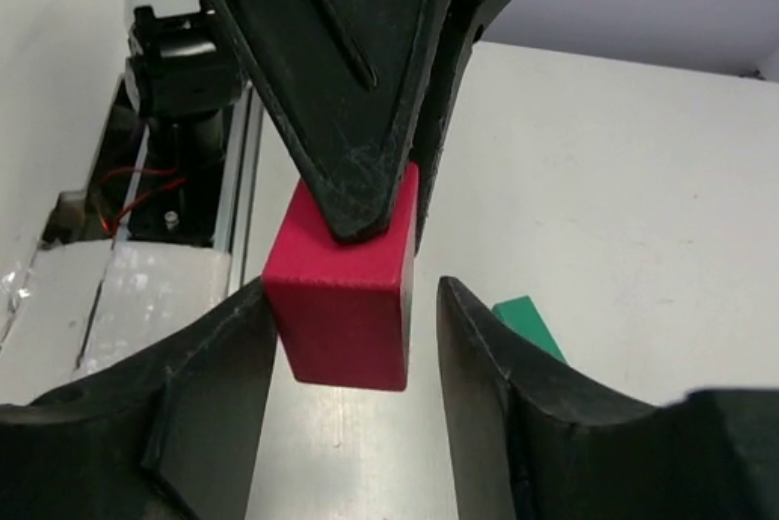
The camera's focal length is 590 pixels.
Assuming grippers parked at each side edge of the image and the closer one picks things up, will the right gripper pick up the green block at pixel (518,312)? Yes
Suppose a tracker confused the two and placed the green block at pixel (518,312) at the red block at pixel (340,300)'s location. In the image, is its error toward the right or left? Left
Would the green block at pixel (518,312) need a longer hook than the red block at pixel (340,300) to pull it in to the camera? Yes
